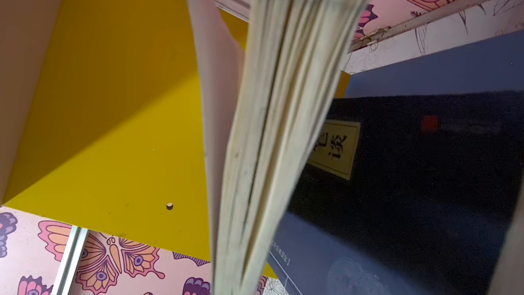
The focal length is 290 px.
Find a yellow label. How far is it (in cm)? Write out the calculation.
Location: (334, 148)
Edges: (328, 171), (348, 121)
Size in the image = sqrt((348 - 328)^2 + (171 - 121)^2) = 54 px
Physical size: about 3.1 cm
Depth = focal length * physical size / size in the image = 290 * 3.1 / 54 = 16.6 cm
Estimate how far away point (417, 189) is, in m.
0.117
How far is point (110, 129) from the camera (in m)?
0.235
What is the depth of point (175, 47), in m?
0.239
